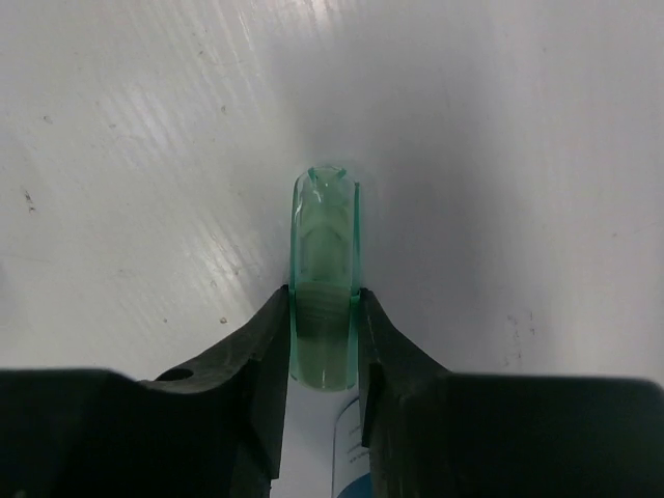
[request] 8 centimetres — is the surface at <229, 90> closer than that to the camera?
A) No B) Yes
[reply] A
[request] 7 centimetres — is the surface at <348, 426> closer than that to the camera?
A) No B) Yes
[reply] A
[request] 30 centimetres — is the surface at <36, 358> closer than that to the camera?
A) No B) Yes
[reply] B
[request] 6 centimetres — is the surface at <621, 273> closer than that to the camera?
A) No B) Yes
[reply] A
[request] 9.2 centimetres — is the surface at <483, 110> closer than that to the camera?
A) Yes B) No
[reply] B
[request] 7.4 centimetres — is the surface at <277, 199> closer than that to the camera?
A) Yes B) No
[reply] B
